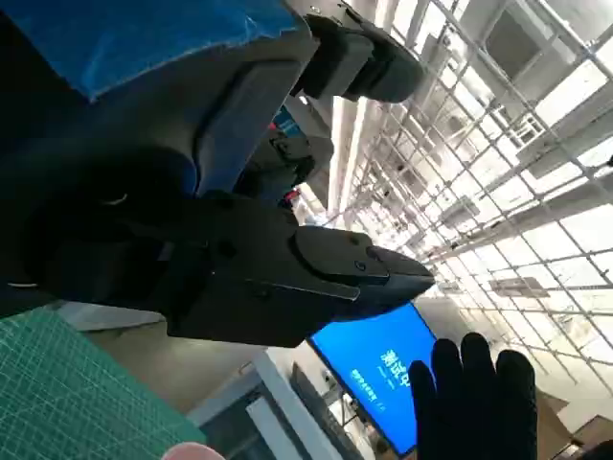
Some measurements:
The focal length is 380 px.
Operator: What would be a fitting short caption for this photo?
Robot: Black robotic hand in a bright workspace
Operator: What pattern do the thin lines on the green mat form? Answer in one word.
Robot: Grid
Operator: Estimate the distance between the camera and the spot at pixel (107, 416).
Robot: 38.0 cm
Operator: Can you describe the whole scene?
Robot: A black mechanical hand with a piece of blue covering fills the upper left, and dark finger shapes rise from the bottom right. Behind them, a tilted view shows a bright indoor space with a wire grid, a lit blue screen with white writing, and some cardboard boxes. A green mat and part of a pink round object are at the lower left.
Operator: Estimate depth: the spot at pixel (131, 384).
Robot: 44.8 cm
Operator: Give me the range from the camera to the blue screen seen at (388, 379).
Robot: 119.1 cm
